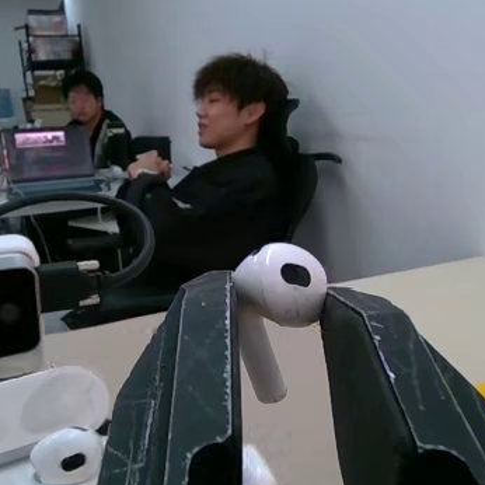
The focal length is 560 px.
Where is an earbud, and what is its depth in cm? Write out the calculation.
Position in the image: (67, 456)
Edge pixels: (66, 429), (66, 484)
Span in pixels = 484 - 429 = 55 px
Real span ≈ 1.4 cm
Depth = focal length × real span / span in pixels = 560 × 1.4 / 55 = 14.3 cm
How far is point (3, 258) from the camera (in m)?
0.21
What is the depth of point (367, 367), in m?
0.07
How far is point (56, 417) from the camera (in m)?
0.15
